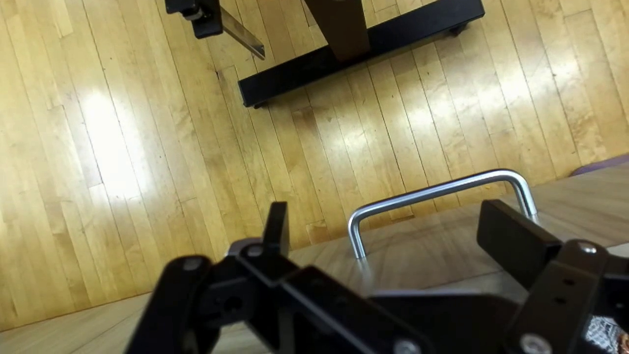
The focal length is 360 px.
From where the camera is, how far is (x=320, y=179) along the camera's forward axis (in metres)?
0.97

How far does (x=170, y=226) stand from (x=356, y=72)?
0.69m

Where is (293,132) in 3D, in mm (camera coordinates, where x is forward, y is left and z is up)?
(983, 64, 121)

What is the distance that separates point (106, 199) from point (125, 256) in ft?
0.61

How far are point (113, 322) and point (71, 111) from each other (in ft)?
2.29

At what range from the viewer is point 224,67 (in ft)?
3.33

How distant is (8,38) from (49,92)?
226mm

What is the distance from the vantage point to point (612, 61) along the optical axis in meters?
0.83

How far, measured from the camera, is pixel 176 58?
41.01 inches

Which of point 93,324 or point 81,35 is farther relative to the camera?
point 81,35

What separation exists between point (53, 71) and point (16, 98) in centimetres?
16.1

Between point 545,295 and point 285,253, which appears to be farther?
point 285,253

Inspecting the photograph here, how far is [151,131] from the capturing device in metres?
1.07

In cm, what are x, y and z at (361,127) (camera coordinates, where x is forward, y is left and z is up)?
(94.8, -11.7, 13.0)

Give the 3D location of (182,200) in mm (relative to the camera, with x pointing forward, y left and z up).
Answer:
(1056, 394, -69)

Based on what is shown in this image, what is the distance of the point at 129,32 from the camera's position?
1.06 metres

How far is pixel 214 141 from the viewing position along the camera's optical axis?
3.377 ft

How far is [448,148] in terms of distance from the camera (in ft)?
2.98

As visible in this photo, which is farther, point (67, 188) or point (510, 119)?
point (67, 188)

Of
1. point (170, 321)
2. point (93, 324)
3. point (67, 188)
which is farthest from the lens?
point (67, 188)

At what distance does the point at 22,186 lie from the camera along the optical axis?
1.17 metres

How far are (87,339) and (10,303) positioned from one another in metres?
0.77

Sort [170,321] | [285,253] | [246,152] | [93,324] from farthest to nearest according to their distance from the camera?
[246,152], [93,324], [285,253], [170,321]
